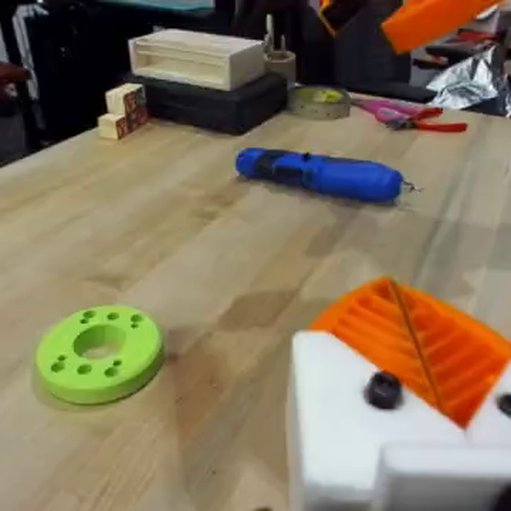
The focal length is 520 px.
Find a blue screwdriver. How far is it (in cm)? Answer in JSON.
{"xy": [318, 175], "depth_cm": 60.9}
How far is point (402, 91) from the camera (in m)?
1.340
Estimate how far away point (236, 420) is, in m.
0.348
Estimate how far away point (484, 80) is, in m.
1.522
